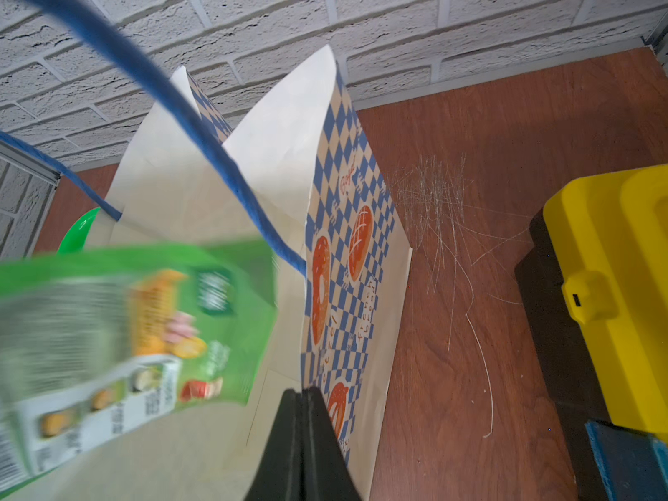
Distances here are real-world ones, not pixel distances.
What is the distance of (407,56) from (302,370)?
474 mm

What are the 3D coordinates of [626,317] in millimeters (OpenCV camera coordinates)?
(170, 36, 184)

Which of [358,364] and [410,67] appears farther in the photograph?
[410,67]

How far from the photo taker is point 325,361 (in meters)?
0.14

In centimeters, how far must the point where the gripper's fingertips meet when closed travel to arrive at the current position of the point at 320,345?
3.1

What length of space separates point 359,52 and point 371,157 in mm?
345

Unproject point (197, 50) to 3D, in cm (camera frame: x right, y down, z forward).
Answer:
(-20.8, -28.3, 40.3)

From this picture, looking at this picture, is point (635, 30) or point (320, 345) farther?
point (635, 30)

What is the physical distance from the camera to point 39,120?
511 millimetres

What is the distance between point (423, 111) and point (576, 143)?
0.628 feet

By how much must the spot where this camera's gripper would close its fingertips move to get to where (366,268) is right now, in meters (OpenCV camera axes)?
(0.030, -0.038, 0.095)

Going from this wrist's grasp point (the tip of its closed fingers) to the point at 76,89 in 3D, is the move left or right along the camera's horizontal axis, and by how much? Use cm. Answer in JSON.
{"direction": "left", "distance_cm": 45.4}

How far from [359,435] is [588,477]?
19.2cm

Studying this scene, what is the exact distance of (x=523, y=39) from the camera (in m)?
0.42

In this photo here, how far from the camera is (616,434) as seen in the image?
0.19 meters

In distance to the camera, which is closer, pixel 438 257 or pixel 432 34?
pixel 438 257

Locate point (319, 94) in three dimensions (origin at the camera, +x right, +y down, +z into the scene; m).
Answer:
(-0.007, -0.065, 0.125)

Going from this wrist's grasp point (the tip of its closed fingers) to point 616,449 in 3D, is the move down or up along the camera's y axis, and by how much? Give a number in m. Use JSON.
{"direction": "down", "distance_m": 0.063}

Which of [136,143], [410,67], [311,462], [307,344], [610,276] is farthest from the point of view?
[410,67]

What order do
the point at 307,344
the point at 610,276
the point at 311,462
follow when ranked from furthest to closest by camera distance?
1. the point at 610,276
2. the point at 307,344
3. the point at 311,462

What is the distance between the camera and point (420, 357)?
0.34m

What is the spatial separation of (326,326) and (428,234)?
0.936 feet

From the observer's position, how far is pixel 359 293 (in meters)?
0.18

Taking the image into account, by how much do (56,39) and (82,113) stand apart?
15.5 cm

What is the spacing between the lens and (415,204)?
15.73 inches

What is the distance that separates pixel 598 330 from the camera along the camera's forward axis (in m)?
0.19

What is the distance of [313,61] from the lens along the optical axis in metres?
0.13
